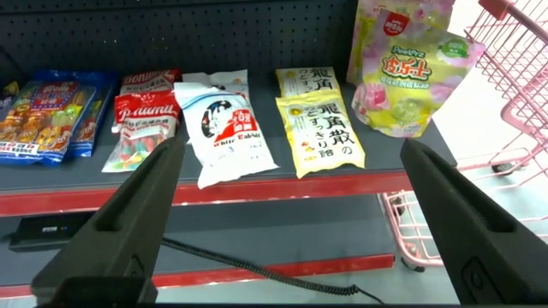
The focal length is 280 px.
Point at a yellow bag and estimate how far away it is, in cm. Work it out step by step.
Location: (326, 146)
Edges: (289, 141), (351, 124)
Size in the image = sqrt((351 - 289)^2 + (141 - 124)^2) = 64 px
True size: about 12.0 cm
Depth = focal length * true size / size in the image = 280 * 12.0 / 64 = 52.5 cm
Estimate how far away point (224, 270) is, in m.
0.723
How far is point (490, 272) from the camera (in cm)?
7.5
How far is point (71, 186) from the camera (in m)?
0.453
